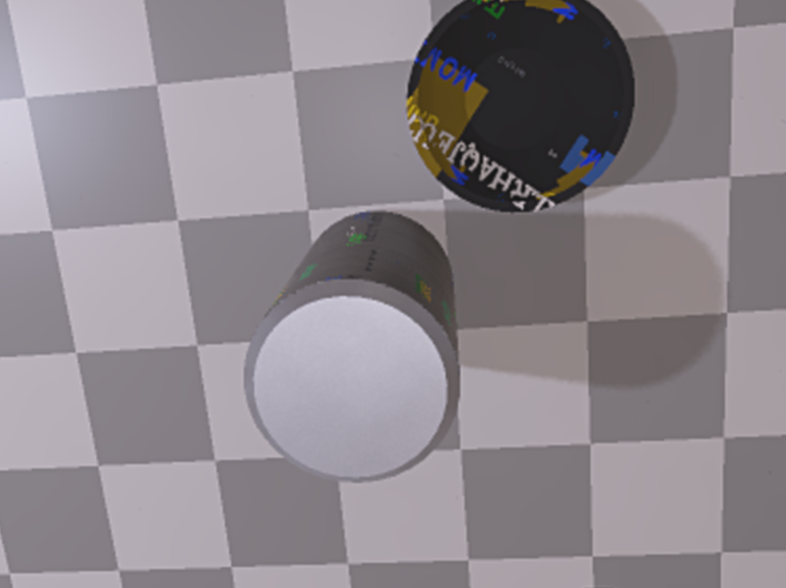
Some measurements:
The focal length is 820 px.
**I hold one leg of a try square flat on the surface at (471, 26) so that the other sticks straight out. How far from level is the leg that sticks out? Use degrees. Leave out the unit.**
44

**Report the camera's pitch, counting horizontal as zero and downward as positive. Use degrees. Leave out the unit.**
74

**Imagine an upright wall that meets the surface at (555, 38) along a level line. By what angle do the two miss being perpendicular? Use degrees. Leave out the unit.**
40

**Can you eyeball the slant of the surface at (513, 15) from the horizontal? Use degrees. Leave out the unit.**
44

